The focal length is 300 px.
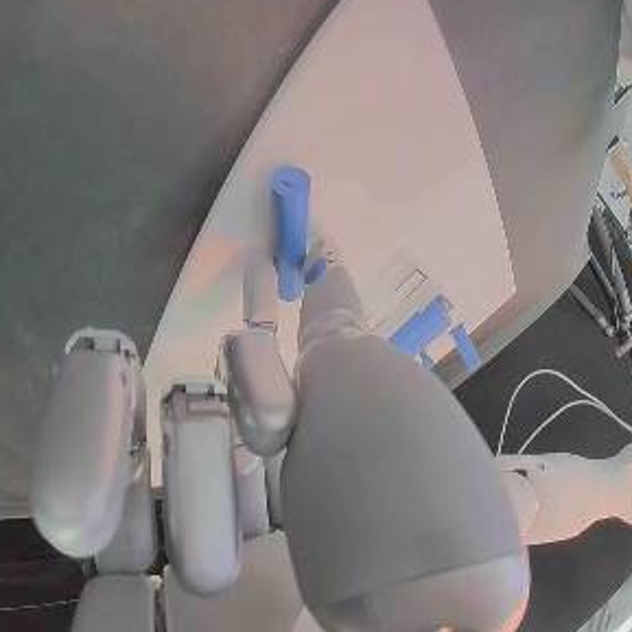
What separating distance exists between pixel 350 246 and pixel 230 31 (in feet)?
0.33

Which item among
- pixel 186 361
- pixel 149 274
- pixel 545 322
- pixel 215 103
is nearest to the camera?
pixel 215 103

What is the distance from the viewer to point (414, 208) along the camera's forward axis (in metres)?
0.15

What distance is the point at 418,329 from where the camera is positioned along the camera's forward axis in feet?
0.66

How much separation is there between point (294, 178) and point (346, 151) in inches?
0.95

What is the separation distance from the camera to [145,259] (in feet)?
0.35

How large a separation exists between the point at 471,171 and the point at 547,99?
0.234 ft

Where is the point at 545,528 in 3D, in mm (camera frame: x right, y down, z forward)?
(324, 228, 291)

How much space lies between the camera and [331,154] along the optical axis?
10.9 centimetres

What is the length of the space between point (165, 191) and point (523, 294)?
1.567 feet

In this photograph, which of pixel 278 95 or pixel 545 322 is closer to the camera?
pixel 278 95

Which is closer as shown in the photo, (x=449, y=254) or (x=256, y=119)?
(x=256, y=119)

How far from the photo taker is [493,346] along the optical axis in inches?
22.56

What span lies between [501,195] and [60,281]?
256mm

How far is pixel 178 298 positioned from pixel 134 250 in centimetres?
2.9

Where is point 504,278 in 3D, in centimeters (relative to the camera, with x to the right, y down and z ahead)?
(21.3, -3.8, 29.4)

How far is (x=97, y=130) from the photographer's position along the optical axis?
68 mm

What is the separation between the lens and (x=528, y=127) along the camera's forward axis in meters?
0.14

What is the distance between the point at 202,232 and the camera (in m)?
0.11

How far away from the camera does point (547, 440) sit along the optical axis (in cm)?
58.8

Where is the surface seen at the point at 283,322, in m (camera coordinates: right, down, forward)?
(-0.020, 0.003, 0.178)

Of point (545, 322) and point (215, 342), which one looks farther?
point (545, 322)

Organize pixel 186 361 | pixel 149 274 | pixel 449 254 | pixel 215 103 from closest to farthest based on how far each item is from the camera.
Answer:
pixel 215 103 < pixel 149 274 < pixel 186 361 < pixel 449 254
